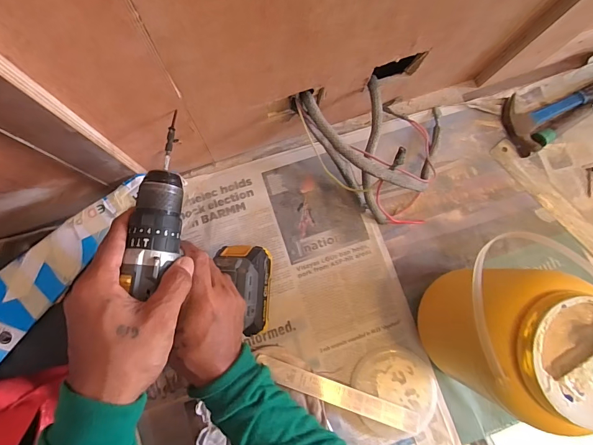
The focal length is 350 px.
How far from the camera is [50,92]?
26.1cm

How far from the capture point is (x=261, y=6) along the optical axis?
0.26 m

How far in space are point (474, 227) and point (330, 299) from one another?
258mm

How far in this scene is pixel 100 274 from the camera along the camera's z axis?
27.3cm

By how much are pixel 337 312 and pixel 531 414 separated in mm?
247

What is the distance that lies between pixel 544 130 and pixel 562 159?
59 mm

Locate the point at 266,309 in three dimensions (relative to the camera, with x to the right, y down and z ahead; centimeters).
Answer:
(-4.2, 11.5, 47.1)

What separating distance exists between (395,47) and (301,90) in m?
0.12

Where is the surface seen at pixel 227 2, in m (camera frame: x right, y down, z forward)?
(-0.050, -0.158, 0.240)

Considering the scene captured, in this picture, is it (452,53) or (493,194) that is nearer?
(452,53)

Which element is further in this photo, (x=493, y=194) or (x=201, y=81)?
(x=493, y=194)

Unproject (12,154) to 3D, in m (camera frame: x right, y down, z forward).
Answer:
(-0.278, -0.066, 0.324)

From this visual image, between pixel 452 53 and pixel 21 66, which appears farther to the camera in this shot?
pixel 452 53

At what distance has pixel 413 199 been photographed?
56.6cm

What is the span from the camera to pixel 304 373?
0.50 metres

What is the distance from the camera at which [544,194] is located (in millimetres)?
580

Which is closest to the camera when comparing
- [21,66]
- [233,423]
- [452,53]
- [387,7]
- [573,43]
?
[21,66]

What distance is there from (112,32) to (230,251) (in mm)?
308

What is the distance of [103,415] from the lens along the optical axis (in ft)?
0.80

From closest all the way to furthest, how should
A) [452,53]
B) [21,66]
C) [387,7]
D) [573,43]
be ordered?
[21,66] → [387,7] → [452,53] → [573,43]

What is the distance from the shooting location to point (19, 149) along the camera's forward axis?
320 mm

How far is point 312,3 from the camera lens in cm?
27.3

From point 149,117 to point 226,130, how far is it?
0.394ft
